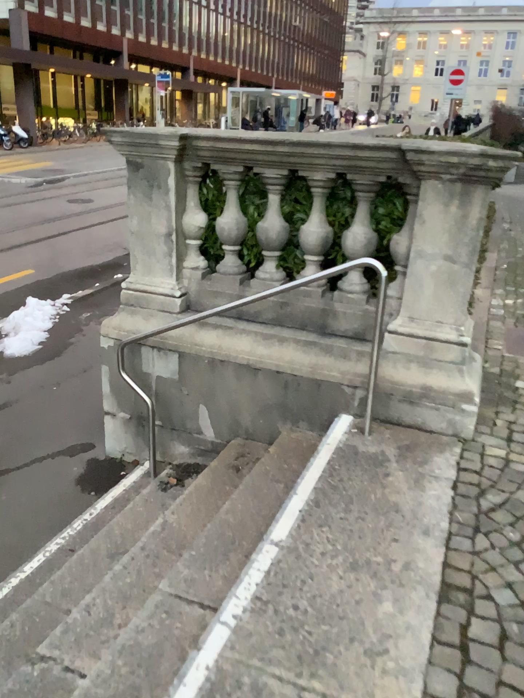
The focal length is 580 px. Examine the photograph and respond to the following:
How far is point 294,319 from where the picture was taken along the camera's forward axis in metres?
3.40

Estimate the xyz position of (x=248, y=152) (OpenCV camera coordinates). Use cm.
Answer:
(-7, -105, 321)

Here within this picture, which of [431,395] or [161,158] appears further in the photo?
[161,158]

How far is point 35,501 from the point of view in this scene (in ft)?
11.5

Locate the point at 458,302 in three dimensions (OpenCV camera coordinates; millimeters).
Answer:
(1027, -201, 2996)

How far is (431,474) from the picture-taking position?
2643mm

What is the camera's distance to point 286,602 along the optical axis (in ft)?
6.24

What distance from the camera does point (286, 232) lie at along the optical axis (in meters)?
3.39

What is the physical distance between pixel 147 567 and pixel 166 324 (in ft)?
4.70

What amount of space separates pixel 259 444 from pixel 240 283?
3.21 feet

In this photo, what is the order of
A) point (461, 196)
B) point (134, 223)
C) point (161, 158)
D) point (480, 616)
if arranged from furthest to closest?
point (134, 223) → point (161, 158) → point (461, 196) → point (480, 616)

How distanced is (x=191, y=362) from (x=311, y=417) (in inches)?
31.9

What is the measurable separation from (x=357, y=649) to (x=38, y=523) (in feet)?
7.26

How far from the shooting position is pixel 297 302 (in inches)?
134

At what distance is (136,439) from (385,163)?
7.64 ft

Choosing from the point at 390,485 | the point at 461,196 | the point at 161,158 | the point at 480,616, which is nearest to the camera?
the point at 480,616

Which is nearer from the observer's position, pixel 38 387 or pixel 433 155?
pixel 433 155

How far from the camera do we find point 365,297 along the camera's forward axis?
3.29m

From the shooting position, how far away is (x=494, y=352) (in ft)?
13.1

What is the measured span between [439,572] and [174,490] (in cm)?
152

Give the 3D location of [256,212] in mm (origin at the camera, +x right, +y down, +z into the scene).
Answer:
(-26, -777, 3479)

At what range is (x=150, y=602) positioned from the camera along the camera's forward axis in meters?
2.12
